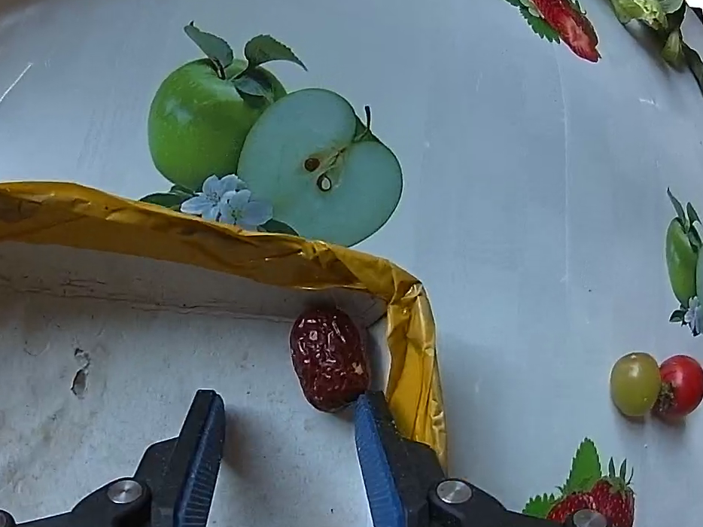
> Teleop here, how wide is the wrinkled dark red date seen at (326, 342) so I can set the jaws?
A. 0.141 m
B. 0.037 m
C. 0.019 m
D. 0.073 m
C. 0.019 m
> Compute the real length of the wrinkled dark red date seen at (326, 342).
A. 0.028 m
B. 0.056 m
A. 0.028 m
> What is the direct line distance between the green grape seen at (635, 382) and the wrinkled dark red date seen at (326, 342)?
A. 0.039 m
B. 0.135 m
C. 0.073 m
B. 0.135 m
